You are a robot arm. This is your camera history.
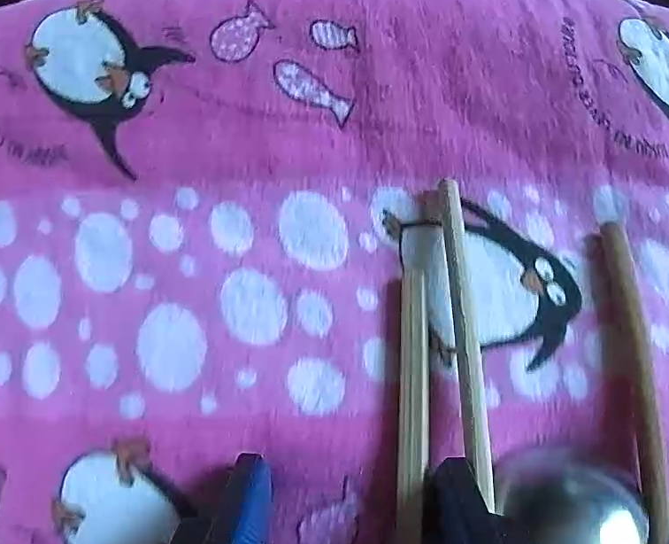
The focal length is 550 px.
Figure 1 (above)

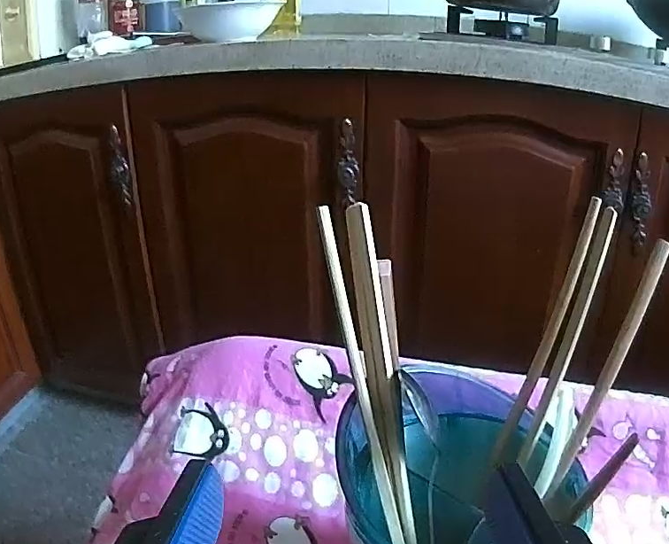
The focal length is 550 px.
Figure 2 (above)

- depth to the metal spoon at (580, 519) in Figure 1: 10.9 cm.
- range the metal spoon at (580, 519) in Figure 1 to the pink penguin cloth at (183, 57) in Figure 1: 16.5 cm.
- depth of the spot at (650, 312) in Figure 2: 78.7 cm.
